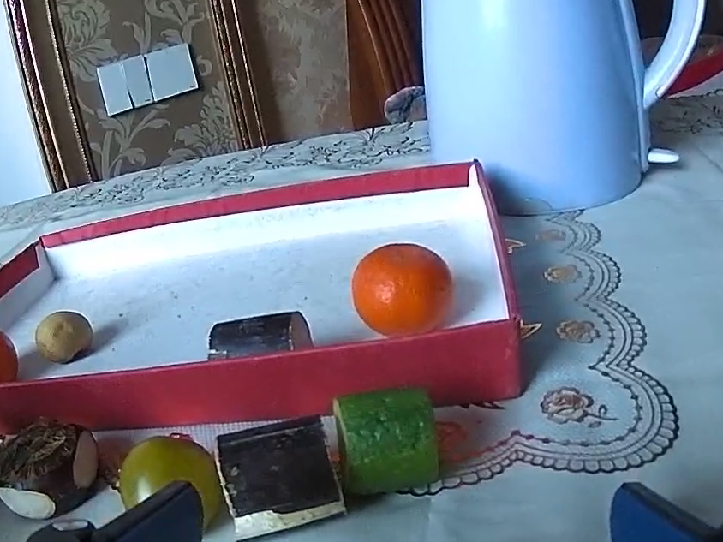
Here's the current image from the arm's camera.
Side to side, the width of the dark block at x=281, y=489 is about 3.3 cm.
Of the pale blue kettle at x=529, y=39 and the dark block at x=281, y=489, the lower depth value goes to the dark block.
